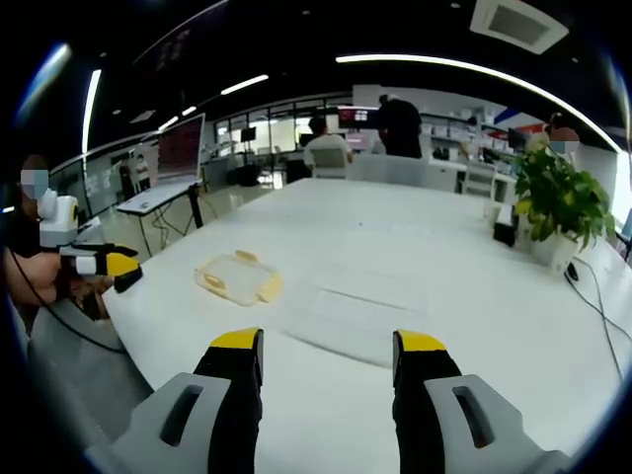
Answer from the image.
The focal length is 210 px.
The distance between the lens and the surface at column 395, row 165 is 1.07 m.
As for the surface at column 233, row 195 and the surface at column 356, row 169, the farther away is the surface at column 233, row 195.
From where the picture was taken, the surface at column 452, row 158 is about 4.36 m away.
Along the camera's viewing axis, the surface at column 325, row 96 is 5.04 m out.
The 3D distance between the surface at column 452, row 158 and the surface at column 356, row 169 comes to 4.77 m.
